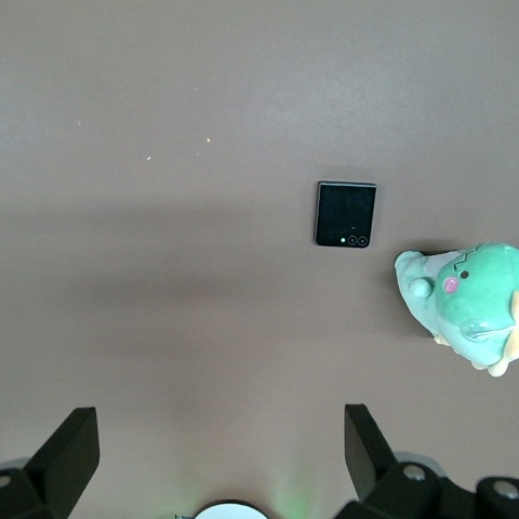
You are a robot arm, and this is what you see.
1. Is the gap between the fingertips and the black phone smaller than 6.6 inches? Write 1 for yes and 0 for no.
0
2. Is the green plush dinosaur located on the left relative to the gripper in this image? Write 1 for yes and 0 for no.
0
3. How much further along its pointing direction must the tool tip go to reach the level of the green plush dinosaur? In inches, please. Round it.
9
